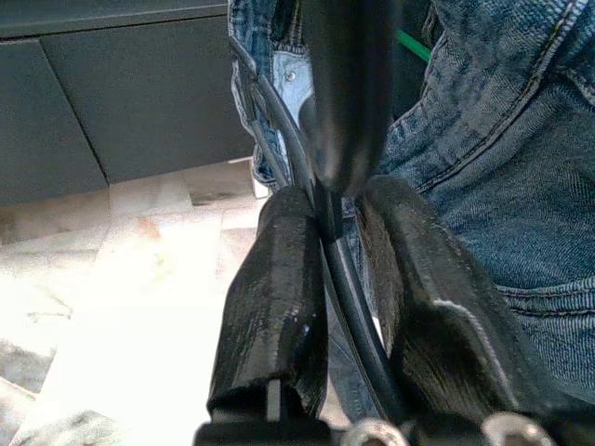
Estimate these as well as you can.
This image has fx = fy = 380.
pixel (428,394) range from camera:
62 millimetres
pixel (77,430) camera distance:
684 millimetres
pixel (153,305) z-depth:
859 millimetres
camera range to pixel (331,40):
60 millimetres
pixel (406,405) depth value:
66 millimetres
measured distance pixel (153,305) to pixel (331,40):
896 millimetres
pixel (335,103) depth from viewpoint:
68 millimetres
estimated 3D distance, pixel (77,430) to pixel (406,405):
832 millimetres
